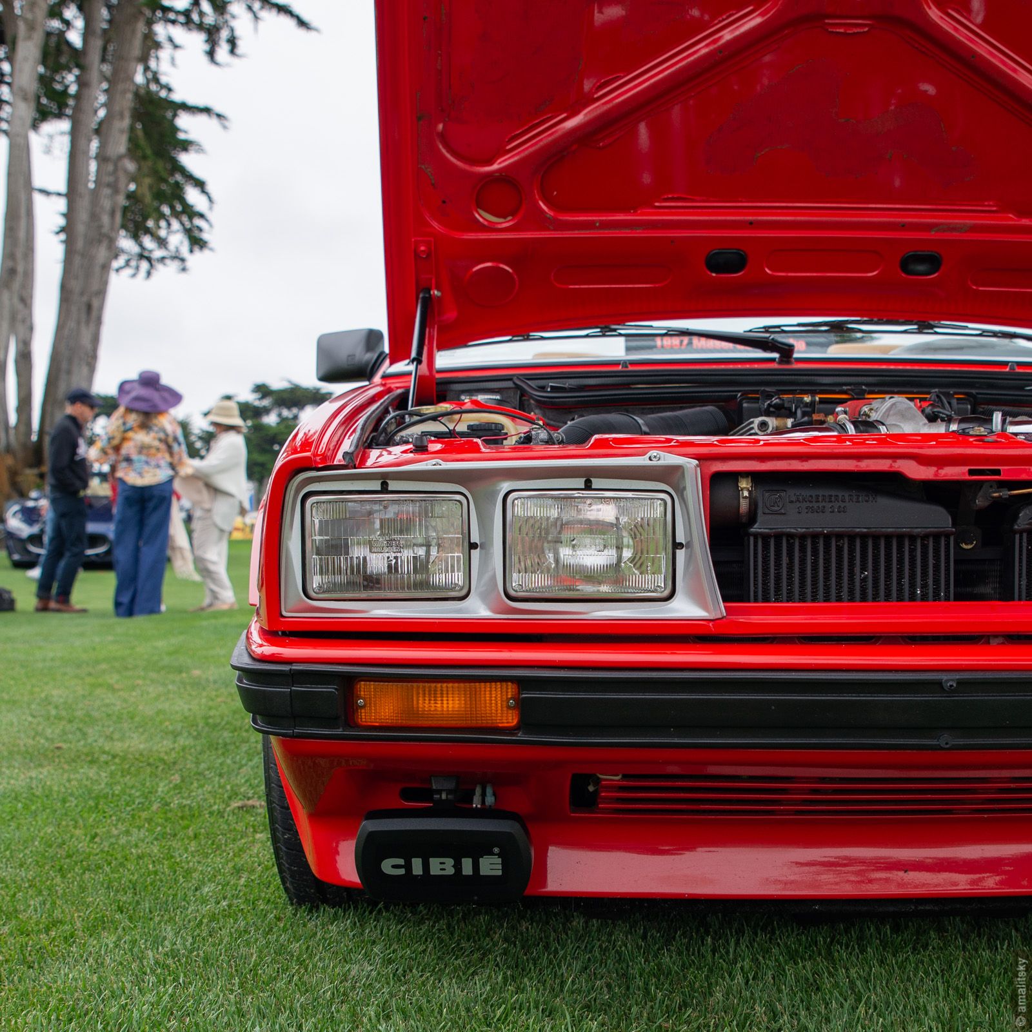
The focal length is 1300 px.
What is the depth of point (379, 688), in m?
1.241
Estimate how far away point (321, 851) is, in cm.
136.0
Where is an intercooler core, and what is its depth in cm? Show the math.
Location: (845, 544)
Endpoints: (746, 538), (951, 552)
Size in pixels = sqrt((951 - 746)**2 + (552 - 538)**2) = 205 px
True size ~ 20.9 cm
Distance from the camera = focal length * true size / size in pixels = 1300 * 20.9 / 205 = 132.5 cm
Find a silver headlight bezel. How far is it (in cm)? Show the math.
Location: (491, 536)
Endpoints: (281, 539), (705, 533)
Size in pixels = sqrt((705 - 281)**2 + (539 - 533)**2) = 424 px
True size ~ 41.7 cm
Distance from the camera = focal length * true size / size in pixels = 1300 * 41.7 / 424 = 127.9 cm
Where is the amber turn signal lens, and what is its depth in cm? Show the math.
Location: (436, 705)
Endpoints: (351, 703), (518, 705)
Size in pixels = sqrt((518 - 351)**2 + (705 - 703)**2) = 167 px
True size ~ 15.9 cm
Distance from the camera = focal length * true size / size in pixels = 1300 * 15.9 / 167 = 123.8 cm
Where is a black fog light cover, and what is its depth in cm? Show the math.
Location: (442, 856)
Endpoints: (355, 854), (529, 860)
Size in pixels = sqrt((529 - 355)**2 + (860 - 854)**2) = 174 px
True size ~ 16.9 cm
Distance from the camera = focal length * true size / size in pixels = 1300 * 16.9 / 174 = 126.3 cm
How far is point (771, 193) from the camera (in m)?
1.722
